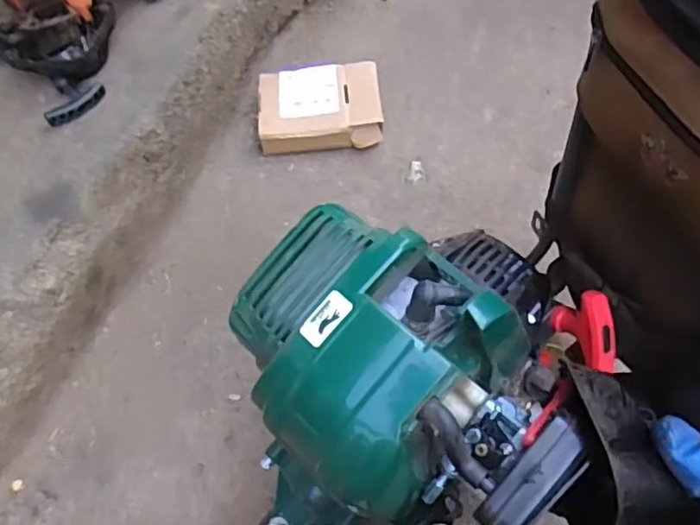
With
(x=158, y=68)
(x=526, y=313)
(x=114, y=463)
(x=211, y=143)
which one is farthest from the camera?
(x=211, y=143)

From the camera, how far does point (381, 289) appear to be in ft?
1.236

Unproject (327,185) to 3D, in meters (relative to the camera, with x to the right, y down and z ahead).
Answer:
(-0.028, -0.097, 0.794)

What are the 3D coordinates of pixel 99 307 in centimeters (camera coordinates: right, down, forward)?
(-26.6, 4.8, 67.0)

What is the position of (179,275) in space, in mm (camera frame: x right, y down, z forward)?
(-196, 15, 725)

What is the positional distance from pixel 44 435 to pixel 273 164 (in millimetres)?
403

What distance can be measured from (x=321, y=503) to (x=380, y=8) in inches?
30.10

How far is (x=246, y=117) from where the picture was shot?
851mm

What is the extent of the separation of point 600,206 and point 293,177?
0.397m

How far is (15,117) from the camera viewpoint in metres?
0.704

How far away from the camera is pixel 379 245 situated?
0.373m

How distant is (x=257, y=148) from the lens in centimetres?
81.8

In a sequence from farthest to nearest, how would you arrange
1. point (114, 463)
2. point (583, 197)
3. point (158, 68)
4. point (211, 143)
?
point (211, 143)
point (158, 68)
point (114, 463)
point (583, 197)

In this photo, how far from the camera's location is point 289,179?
79.8 centimetres

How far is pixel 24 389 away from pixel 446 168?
1.754 feet

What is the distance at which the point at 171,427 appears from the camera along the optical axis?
63.3 cm

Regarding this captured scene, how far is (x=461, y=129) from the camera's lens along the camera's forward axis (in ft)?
2.749

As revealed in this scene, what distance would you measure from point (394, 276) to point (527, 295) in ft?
0.392

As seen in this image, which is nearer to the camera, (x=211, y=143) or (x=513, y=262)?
(x=513, y=262)

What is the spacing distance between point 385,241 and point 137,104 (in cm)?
43.9

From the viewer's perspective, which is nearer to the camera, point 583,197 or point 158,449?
point 583,197

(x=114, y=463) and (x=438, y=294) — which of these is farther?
(x=114, y=463)

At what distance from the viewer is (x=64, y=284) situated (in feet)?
2.050
